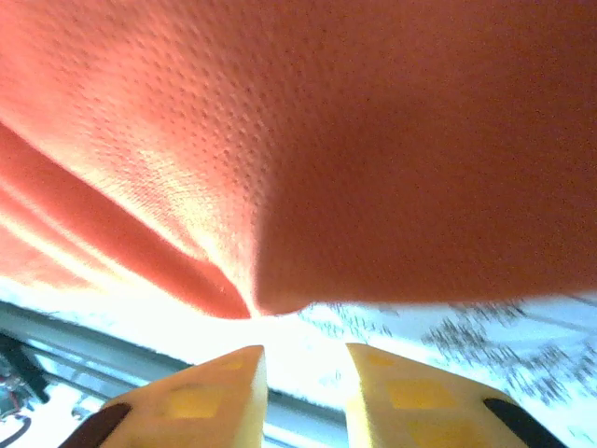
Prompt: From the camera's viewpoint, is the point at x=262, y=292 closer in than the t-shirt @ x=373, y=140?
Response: No.

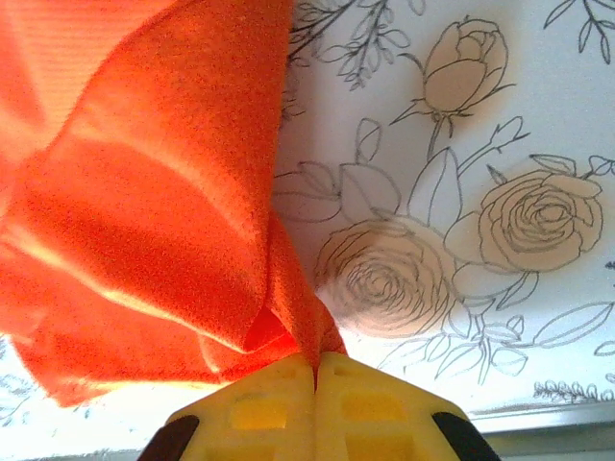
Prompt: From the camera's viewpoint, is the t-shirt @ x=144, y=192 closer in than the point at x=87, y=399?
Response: Yes.

